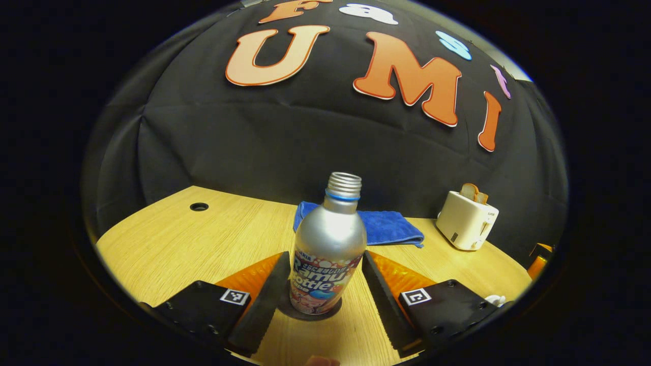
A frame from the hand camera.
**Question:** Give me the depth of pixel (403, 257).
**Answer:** Approximately 273 mm

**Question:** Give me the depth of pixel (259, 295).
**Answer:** Approximately 76 mm

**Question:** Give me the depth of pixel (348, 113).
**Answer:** Approximately 351 mm

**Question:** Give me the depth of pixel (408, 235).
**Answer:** Approximately 326 mm

